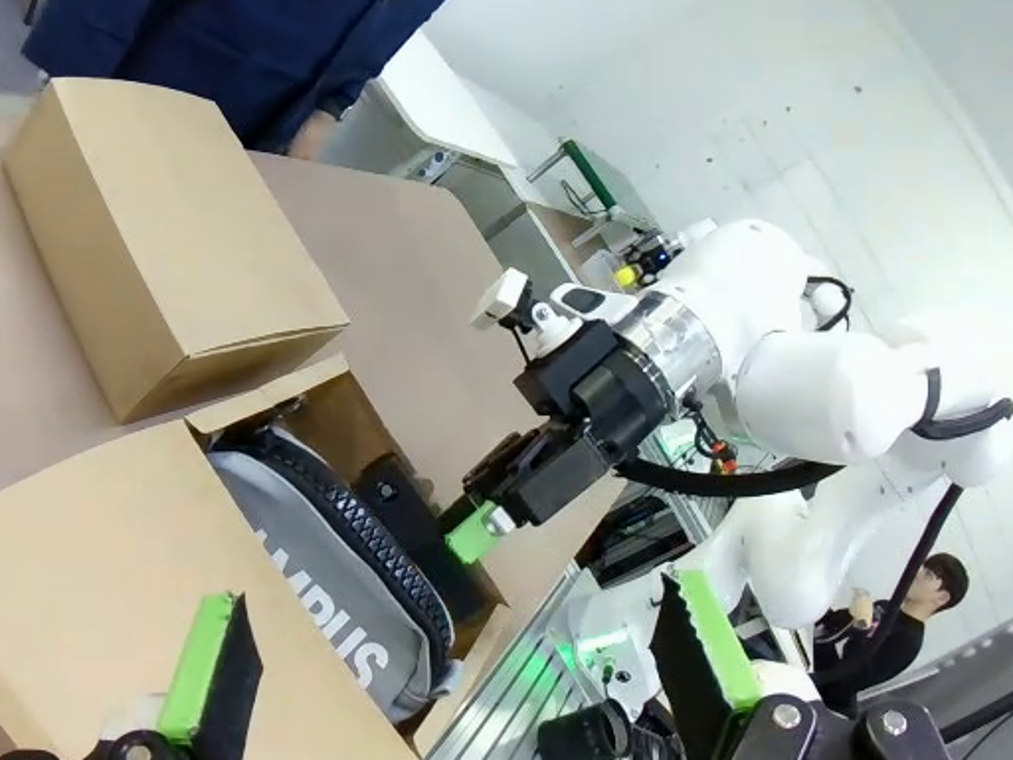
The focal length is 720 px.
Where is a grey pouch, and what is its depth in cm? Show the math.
Pixel: (367, 594)
Opposite edges: (253, 432), (437, 695)
Apparent size = √((437 - 253)² + (695 - 432)²) = 321 px
Real size ≈ 19.7 cm
Distance = focal length × real size / apparent size = 720 × 19.7 / 321 = 44.2 cm
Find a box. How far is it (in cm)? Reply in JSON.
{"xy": [194, 295], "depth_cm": 43.3}
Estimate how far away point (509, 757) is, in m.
0.799
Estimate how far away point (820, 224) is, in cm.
299.0
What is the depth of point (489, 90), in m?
3.018
